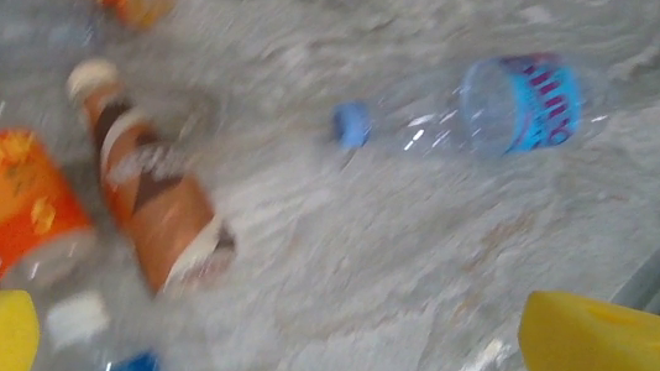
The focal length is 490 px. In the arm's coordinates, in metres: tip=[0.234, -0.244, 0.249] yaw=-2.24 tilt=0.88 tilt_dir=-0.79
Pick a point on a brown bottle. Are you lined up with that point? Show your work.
Brown bottle: pixel (153, 196)
Spot straight below the gripper: (225, 343)
Offset right in the picture ≈ -0.046 m
Offset up in the picture ≈ 0.074 m
Picture right, in the arm's axes = (cos(yaw), sin(yaw)) = (cos(-2.24), sin(-2.24)) = (-0.620, -0.784)
Picture up, in the arm's axes = (-sin(yaw), cos(yaw)) = (0.784, -0.620)
Move = offset right × picture right + offset up × picture up = -0.046 × (-0.620, -0.784) + 0.074 × (0.784, -0.620) = (0.087, -0.010) m
Goal = tip + move = (0.234, -0.244) + (0.087, -0.010) = (0.321, -0.254) m
Length of the move = √(0.087² + (-0.010)²) = 0.088 m
Lined up (within 0.02 m)? 0.088 ≥ 0.02, so no
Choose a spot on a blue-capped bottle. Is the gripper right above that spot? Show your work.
Blue-capped bottle: pixel (488, 107)
Spot straight below the gripper: (225, 343)
Offset right in the picture ≈ 0.173 m
Offset up in the picture ≈ 0.150 m
Picture right, in the arm's axes = (cos(yaw), sin(yaw)) = (cos(-2.24), sin(-2.24)) = (-0.620, -0.784)
Picture up, in the arm's axes = (-sin(yaw), cos(yaw)) = (0.784, -0.620)
Move = offset right × picture right + offset up × picture up = 0.173 × (-0.620, -0.784) + 0.150 × (0.784, -0.620) = (0.010, -0.229) m
Goal = tip + move = (0.234, -0.244) + (0.010, -0.229) = (0.244, -0.473) m
Length of the move = √(0.010² + (-0.229)²) = 0.229 m
Lined up (within 0.02 m)? 0.229 ≥ 0.02, so no
